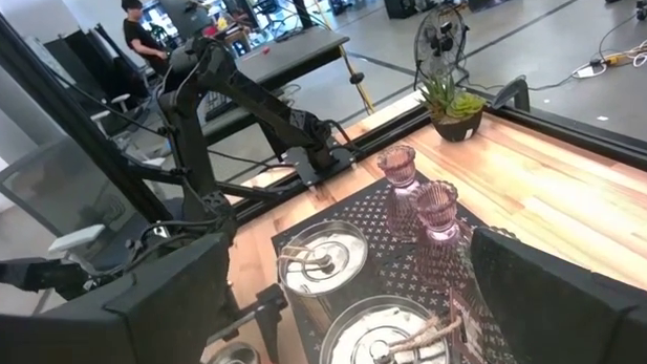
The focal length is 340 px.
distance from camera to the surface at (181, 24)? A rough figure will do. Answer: 12 ft
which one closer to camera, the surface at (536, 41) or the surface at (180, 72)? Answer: The surface at (180, 72)
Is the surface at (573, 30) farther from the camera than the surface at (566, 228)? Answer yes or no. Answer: Yes
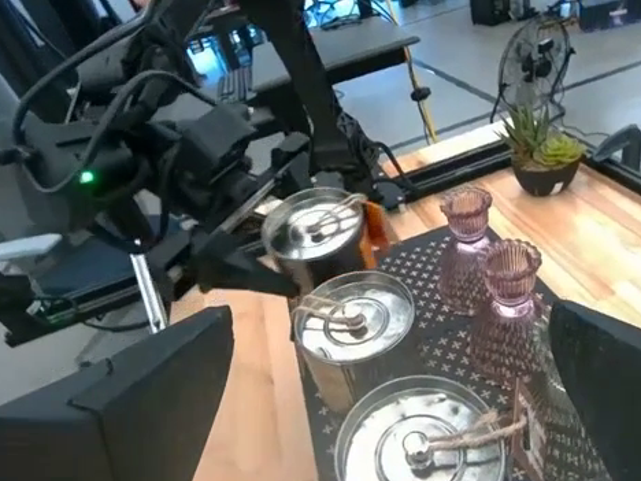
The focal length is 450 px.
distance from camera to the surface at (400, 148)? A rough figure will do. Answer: 10 ft
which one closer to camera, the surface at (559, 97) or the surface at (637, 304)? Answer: The surface at (637, 304)
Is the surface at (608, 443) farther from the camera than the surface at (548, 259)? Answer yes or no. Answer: No
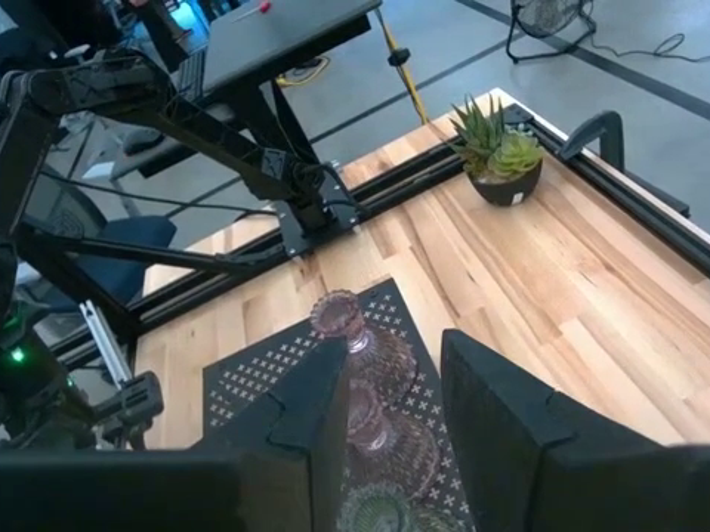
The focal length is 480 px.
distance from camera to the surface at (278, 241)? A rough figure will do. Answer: 3 ft
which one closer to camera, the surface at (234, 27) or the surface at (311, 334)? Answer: The surface at (311, 334)
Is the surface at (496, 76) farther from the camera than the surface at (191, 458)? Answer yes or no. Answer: Yes
